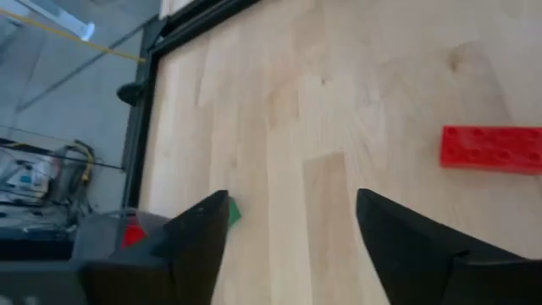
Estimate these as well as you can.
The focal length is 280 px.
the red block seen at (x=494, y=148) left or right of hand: right
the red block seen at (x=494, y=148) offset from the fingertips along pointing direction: 3.7 in
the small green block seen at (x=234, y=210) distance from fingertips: 1.2 in
